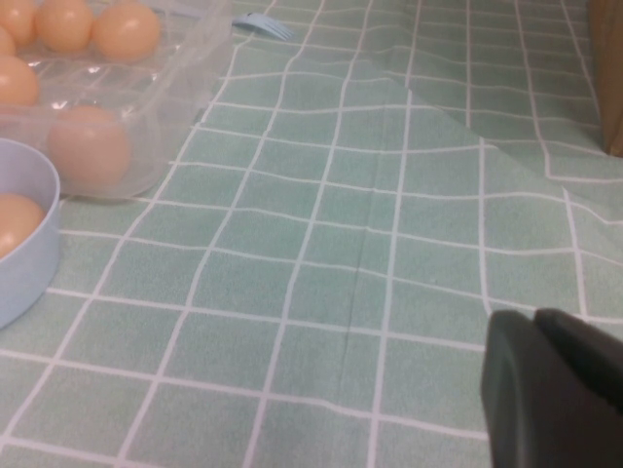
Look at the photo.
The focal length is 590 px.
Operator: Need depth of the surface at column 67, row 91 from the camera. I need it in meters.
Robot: Roughly 0.413 m.
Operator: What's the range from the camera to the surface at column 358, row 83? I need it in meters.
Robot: 0.450 m or so.
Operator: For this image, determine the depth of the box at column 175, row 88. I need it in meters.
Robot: Somewhere near 0.366 m.
